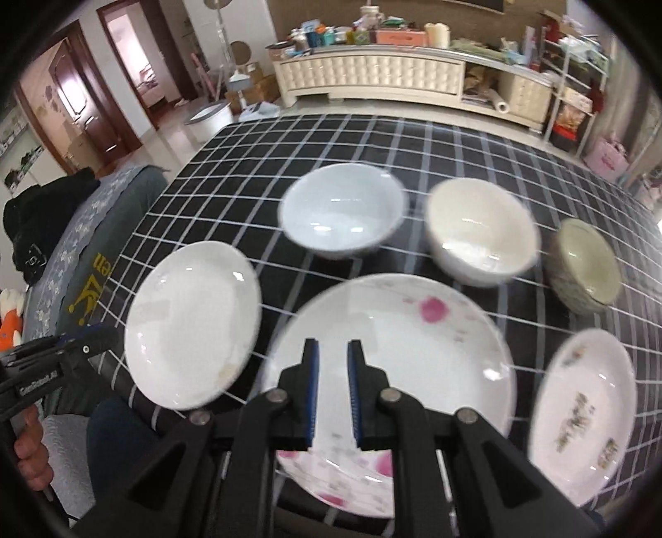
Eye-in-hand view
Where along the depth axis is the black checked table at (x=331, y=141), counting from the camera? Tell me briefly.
Maybe 37.2 cm.
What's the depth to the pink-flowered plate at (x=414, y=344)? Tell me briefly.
19.8 cm, roughly.
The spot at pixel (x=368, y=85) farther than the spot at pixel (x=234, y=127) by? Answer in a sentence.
My estimate is 72.0 cm.
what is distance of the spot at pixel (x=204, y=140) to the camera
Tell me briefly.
About 136.8 cm from the camera.
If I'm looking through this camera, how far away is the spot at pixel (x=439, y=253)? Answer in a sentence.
That's 19.6 cm.
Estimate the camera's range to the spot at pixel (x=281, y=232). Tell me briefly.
Around 28.9 cm.
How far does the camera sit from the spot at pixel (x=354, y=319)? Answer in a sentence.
The spot at pixel (x=354, y=319) sits about 20.6 cm away.
